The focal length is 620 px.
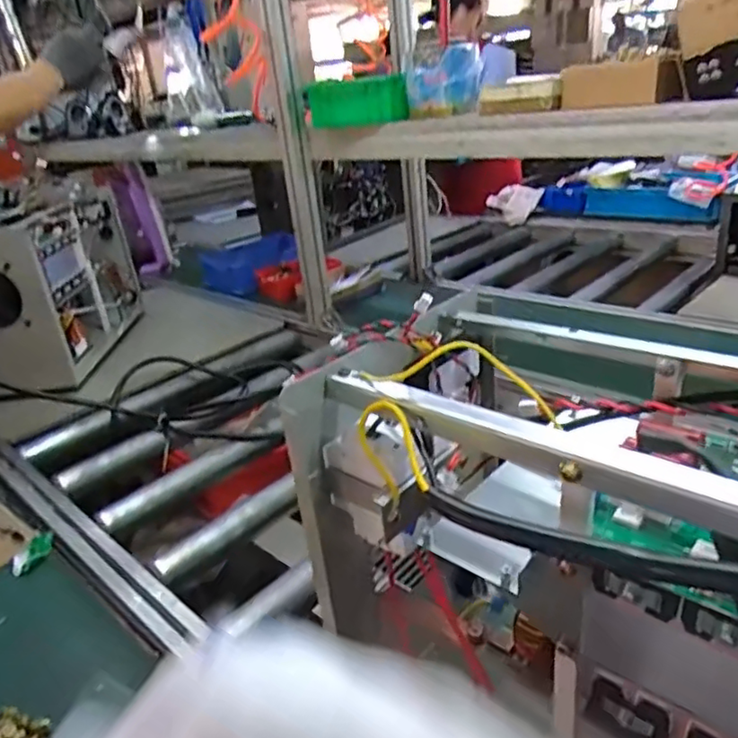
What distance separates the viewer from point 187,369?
1239 mm

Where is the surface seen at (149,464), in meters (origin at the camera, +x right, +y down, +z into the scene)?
(-0.373, 0.163, 1.048)

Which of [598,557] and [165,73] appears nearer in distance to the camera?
[598,557]

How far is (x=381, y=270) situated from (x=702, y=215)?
0.979m

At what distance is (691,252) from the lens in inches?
66.02

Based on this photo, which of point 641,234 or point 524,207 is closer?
point 641,234

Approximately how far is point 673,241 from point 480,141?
0.985 metres

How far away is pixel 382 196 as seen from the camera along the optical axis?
2317mm

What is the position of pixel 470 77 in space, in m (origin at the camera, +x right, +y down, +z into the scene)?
(0.173, -0.494, 1.046)

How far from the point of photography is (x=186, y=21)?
2.268 meters

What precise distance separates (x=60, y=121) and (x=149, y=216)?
2.205 feet

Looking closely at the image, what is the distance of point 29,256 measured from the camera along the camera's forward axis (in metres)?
1.091

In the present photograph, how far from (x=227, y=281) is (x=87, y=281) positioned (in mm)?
362

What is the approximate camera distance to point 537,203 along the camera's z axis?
2102 millimetres

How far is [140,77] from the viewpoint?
7.269ft

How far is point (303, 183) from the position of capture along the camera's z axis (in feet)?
4.167

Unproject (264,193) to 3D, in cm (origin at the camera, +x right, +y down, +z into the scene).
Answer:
(-35.8, -60.1, 211.0)

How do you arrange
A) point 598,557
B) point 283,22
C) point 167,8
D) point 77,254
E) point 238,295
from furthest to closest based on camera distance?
1. point 167,8
2. point 238,295
3. point 77,254
4. point 283,22
5. point 598,557

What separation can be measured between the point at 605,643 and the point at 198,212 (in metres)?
2.531

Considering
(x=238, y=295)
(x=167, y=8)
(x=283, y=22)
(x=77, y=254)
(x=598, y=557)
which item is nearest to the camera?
(x=598, y=557)

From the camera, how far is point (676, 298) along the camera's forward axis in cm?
132.1

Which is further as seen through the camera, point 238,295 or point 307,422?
point 238,295

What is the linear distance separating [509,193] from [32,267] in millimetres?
1573
